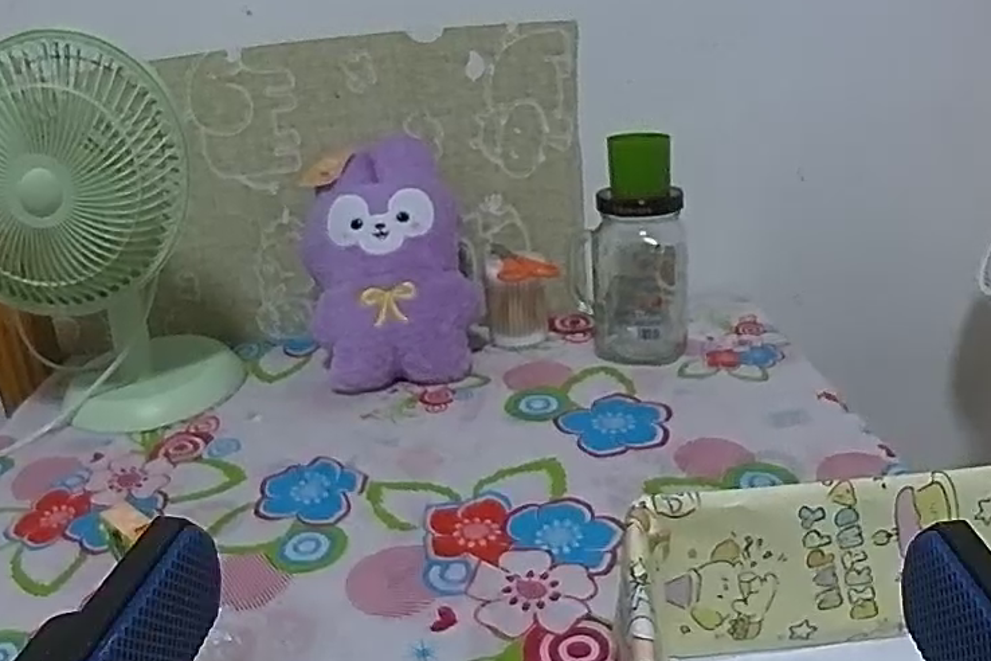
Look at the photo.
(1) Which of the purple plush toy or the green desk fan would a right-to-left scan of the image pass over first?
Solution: the purple plush toy
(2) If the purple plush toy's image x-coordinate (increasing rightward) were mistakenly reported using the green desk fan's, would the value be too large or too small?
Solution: too small
